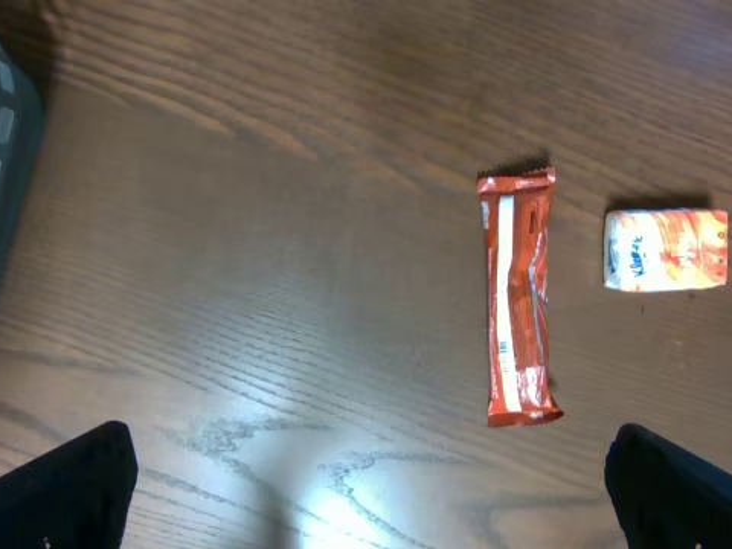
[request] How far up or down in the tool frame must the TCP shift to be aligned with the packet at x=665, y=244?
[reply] For the arm to point straight at the packet at x=665, y=244, its up/down shift in the tool frame is 5.4 centimetres down.
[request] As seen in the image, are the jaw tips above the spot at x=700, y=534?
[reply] Yes.
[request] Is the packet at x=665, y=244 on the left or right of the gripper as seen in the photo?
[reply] In the photo, the packet at x=665, y=244 is found to the right of the gripper.
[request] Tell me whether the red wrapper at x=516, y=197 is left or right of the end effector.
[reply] To center on the red wrapper at x=516, y=197, the arm must translate right.
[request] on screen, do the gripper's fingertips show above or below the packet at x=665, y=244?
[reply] In the photo, the gripper's fingertips are below the packet at x=665, y=244.
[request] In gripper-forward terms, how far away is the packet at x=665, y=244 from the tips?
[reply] Ignoring sideways offset, the packet at x=665, y=244 is ahead of the fingertips along the gripper's pointing direction by 23.3 centimetres.
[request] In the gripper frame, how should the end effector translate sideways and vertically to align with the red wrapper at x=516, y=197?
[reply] The in-plane displacement from the gripper axis to the red wrapper at x=516, y=197 amounts to 10.1 centimetres to the right and 3.0 centimetres down.
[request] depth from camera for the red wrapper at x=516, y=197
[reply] The distance from the camera to the red wrapper at x=516, y=197 is 34.1 centimetres.
